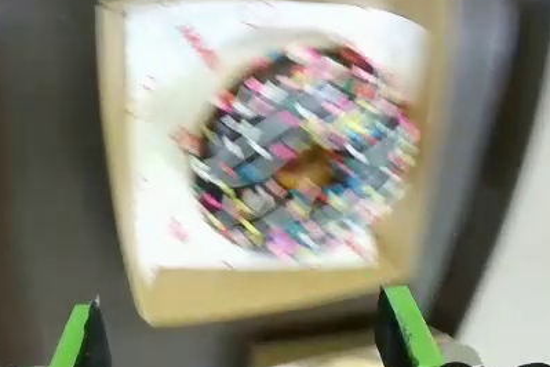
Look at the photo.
Question: Would the sprinkled donut go between two walls 37 mm apart? Return a boolean.
Answer: False

Question: how far away is the sprinkled donut from the camera in this shot
Answer in millimeters. Reply in plain English.
Answer: The depth of the sprinkled donut is 185 mm.

